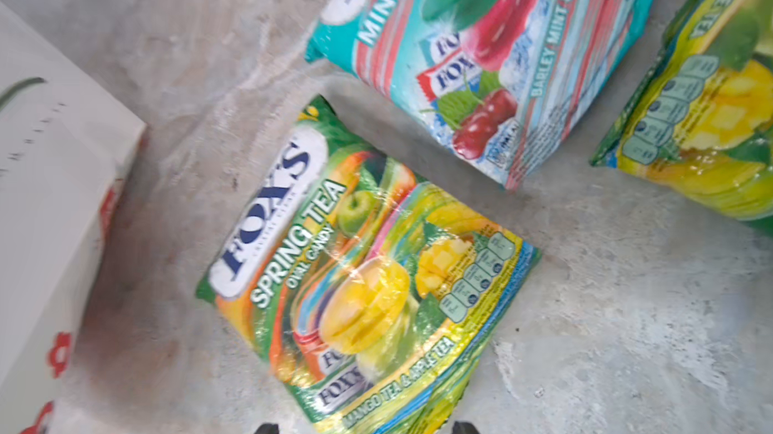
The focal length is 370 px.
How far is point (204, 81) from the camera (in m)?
0.271
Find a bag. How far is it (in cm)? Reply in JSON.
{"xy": [487, 8], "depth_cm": 17.7}
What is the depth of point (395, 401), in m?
0.183
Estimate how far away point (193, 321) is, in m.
0.251
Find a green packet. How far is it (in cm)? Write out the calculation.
Position in the image: (365, 281)
Opposite edges: (234, 228), (463, 390)
Span in pixels = √((463 - 234)² + (390 - 228)²) = 281 px
Real span ≈ 14.1 cm
Distance = focal length × real span / span in pixels = 370 × 14.1 / 281 = 18.6 cm
